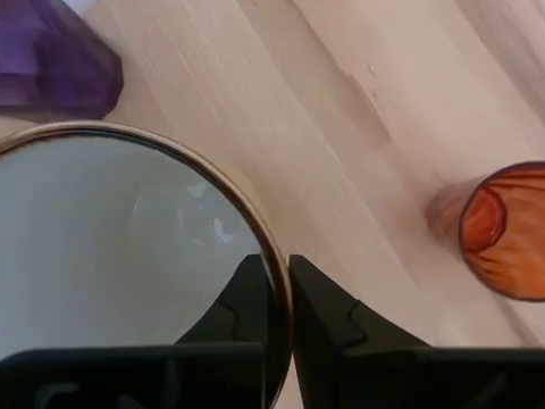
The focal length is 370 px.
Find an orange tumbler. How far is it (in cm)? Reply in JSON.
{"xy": [529, 232], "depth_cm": 28.2}
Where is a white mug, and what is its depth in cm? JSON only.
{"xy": [82, 261], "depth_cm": 13.4}
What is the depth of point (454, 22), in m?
0.329
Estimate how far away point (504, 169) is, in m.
0.229
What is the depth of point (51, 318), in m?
0.130
